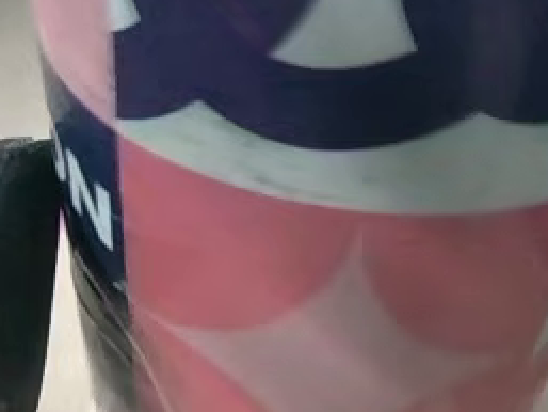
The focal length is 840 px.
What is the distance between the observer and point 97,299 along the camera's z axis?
77 millimetres

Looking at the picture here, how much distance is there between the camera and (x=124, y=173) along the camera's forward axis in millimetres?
64

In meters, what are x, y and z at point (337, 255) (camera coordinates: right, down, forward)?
(0.005, 0.003, 0.061)

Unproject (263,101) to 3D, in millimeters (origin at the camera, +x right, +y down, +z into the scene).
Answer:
(-1, -7, 55)

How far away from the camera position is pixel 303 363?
68mm

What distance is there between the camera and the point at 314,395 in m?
0.07

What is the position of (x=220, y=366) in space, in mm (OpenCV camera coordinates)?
(-4, 13, 70)

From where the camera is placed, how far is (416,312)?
0.06m

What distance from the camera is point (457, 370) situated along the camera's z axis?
2.76 inches

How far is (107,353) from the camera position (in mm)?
81

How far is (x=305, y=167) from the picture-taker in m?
0.06

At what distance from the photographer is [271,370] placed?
0.225 feet

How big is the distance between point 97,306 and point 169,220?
1.8 centimetres

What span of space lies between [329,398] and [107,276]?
0.02m

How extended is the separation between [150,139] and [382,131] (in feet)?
0.06
